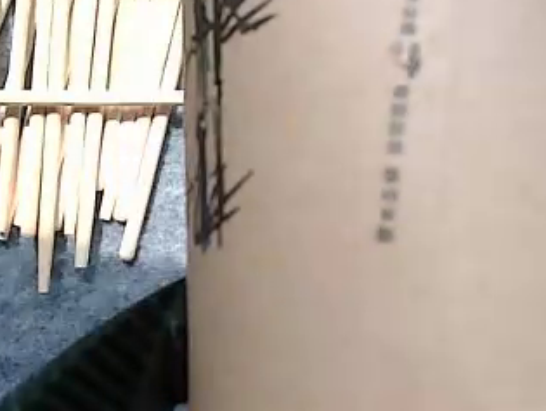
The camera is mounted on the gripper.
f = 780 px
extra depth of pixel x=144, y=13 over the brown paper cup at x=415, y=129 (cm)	19.8
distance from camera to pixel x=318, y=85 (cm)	9.0
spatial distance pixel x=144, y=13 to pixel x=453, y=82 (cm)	21.6
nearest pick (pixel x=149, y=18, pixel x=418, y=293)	pixel x=418, y=293
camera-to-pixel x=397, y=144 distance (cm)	8.6
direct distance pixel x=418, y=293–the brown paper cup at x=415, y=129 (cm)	1.8
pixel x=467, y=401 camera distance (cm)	7.9
